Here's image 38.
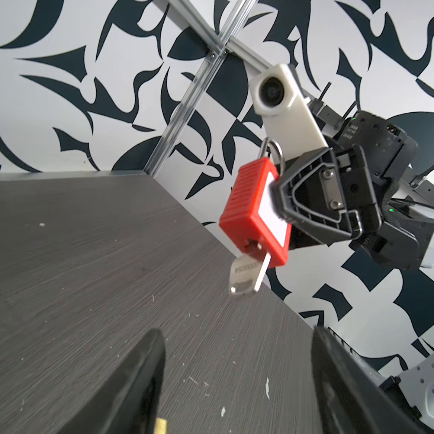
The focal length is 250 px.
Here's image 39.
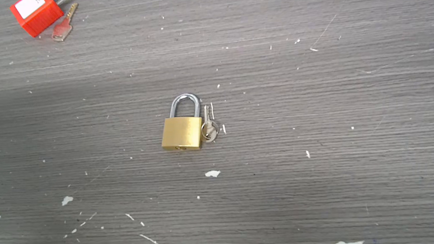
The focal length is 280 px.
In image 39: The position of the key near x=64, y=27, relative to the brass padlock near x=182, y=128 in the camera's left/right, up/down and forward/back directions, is 0.15 metres left, 0.12 metres up and 0.08 metres forward.
